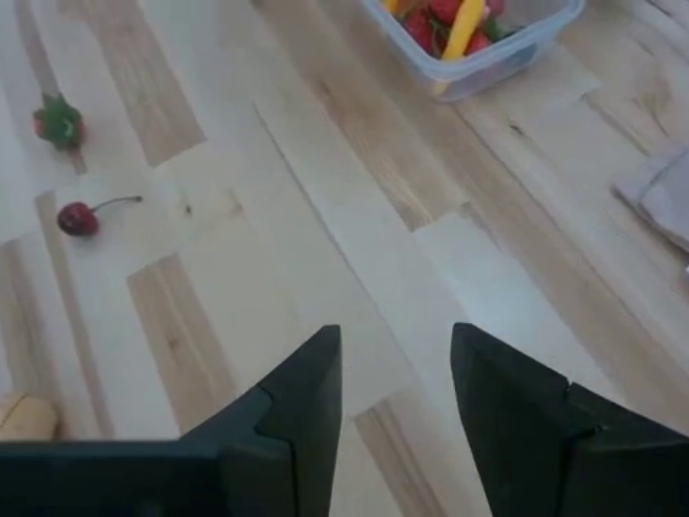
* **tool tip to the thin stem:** 0.290m.
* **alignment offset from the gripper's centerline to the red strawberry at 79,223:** Left by 0.196m, down by 0.030m.
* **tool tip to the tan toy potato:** 0.244m.
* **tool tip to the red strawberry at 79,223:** 0.286m.
